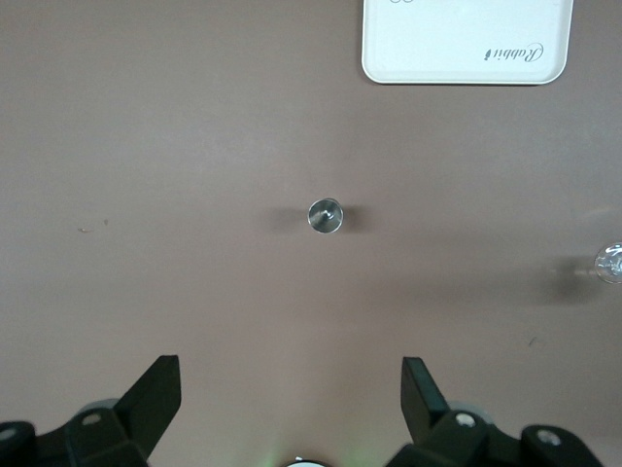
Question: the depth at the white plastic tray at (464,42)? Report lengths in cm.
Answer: 57.6 centimetres

